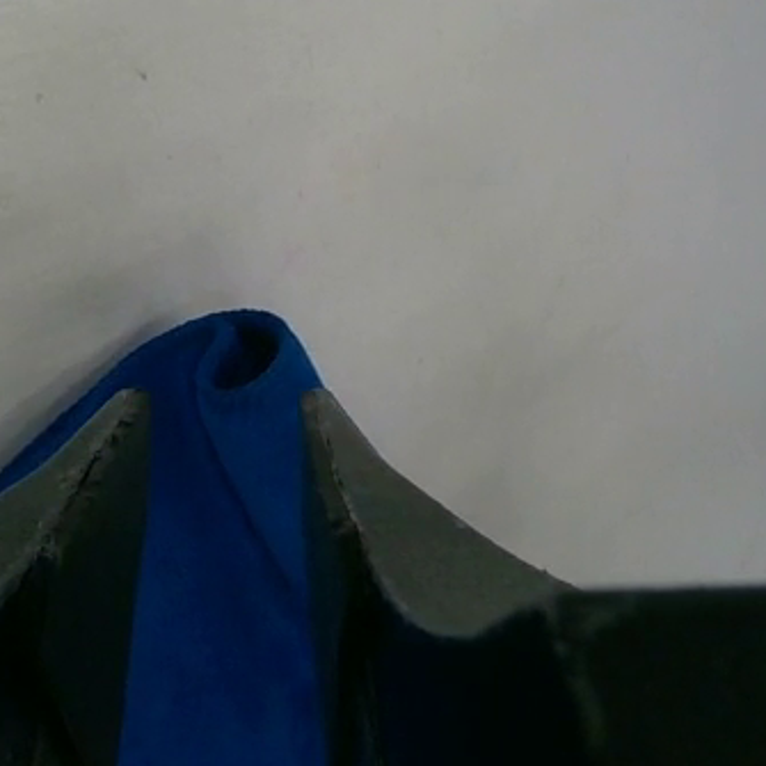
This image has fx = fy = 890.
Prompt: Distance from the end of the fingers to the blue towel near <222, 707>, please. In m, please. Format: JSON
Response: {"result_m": 0.148}

